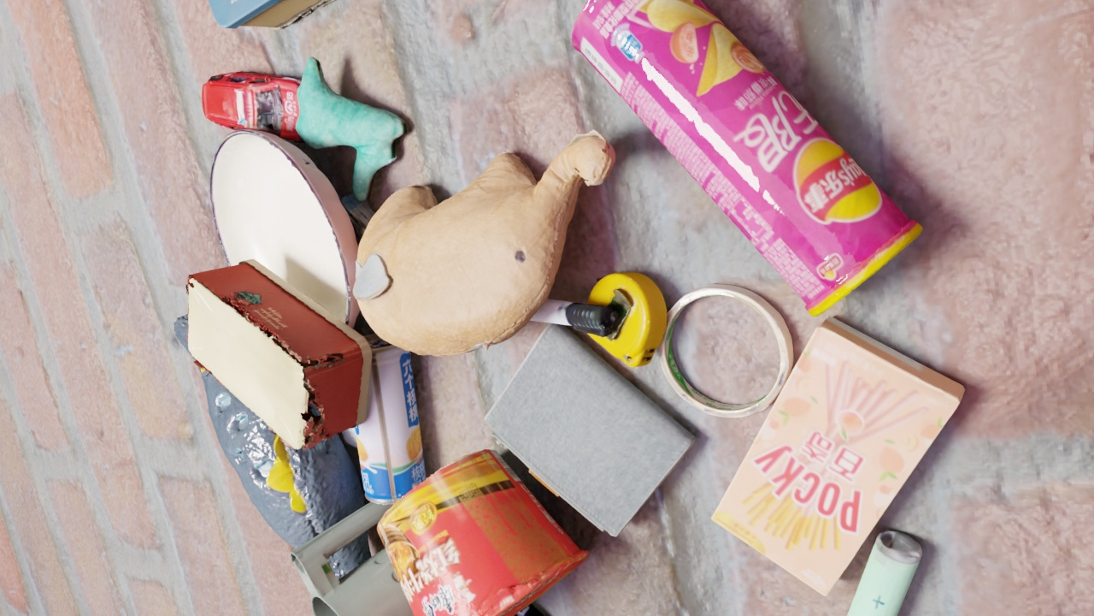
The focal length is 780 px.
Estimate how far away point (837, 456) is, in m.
0.462
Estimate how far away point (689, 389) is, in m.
0.494
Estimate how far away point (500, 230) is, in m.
0.490
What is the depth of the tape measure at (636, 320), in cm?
51.7
